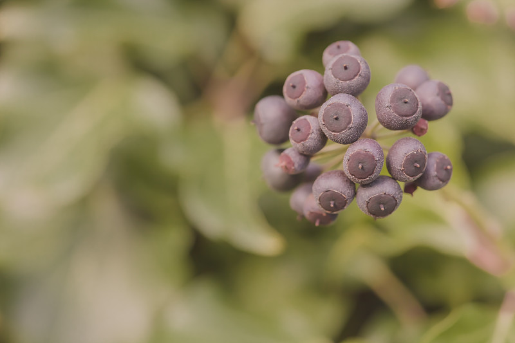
Edge to edge, how wide is the ivy berry cluster located at (351,137)?
[A] 5 centimeters
[B] 2 centimeters
[C] 1 centimeter
[D] 3 centimeters

[D]

In this picture, how far from the camera is the ivy berry cluster located at (351,137)?
[A] 11 centimeters
[B] 7 centimeters
[C] 5 centimeters

[A]

